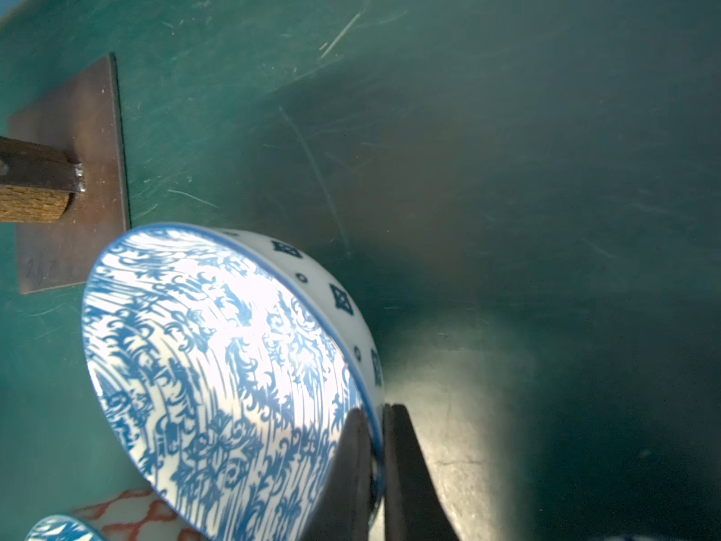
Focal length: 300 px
**Question:** How far apart are the blue-and-white swirl bowl @ (x=222, y=365) and the point at (x=662, y=179) in real space, point to point (cm)? Round it.
**Answer:** 18 cm

**Question:** Work out how far the blue-and-white swirl bowl @ (x=222, y=365) is from the camera's viewpoint. In cm, please. Round it.
**Answer:** 14 cm

**Question:** Which has the larger depth value, the point at (x=84, y=157) or the point at (x=439, y=265)?
**Answer:** The point at (x=84, y=157)

